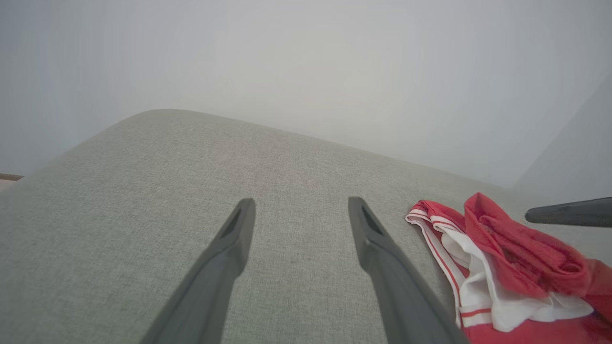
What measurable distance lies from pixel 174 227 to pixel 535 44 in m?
0.792

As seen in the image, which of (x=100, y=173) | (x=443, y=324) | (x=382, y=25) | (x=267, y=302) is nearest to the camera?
(x=443, y=324)

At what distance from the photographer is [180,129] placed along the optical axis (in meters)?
0.348

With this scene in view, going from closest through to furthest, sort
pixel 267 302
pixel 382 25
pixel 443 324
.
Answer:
pixel 443 324 → pixel 267 302 → pixel 382 25

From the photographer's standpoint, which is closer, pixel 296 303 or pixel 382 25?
pixel 296 303

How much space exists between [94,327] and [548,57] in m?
0.892

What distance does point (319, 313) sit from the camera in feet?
0.586

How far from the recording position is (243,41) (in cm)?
53.3

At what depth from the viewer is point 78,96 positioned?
62.8 cm

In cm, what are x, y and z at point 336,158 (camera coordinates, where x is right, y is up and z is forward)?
(4.7, 1.0, 34.2)

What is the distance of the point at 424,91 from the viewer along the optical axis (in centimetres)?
58.4

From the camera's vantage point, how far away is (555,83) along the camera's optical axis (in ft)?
1.826

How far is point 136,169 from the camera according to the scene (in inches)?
10.41

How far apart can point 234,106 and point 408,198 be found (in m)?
0.496

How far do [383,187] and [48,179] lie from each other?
0.380 m

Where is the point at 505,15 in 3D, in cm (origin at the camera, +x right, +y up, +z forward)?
(43.2, 32.4, 47.6)

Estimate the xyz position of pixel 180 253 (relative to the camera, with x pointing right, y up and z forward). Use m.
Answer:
(-0.104, -0.074, 0.194)

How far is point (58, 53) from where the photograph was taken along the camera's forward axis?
56.7 centimetres

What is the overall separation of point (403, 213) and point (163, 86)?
0.637 metres

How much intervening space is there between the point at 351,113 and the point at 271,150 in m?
0.355

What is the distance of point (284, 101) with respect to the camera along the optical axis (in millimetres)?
609

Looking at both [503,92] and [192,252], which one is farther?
[503,92]

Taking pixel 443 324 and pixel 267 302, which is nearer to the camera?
pixel 443 324
